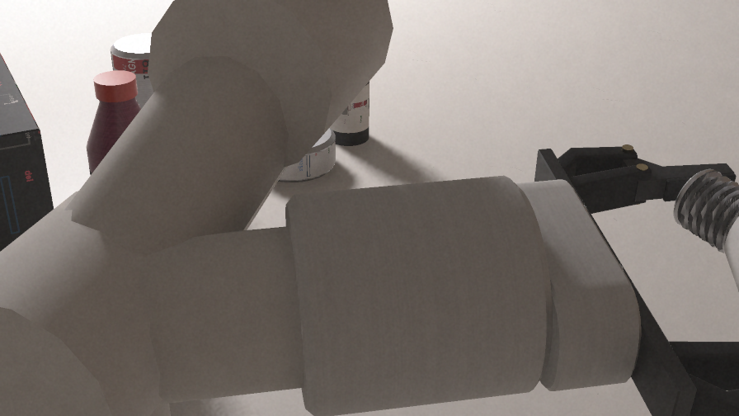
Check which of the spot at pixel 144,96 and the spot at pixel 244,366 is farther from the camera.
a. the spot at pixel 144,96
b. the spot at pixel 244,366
a
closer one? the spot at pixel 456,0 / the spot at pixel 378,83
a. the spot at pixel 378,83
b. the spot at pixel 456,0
a
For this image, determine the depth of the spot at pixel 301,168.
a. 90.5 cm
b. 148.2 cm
a
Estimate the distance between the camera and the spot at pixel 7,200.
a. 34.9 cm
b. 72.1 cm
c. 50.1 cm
c
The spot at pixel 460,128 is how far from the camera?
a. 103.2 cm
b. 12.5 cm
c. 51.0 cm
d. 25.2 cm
a
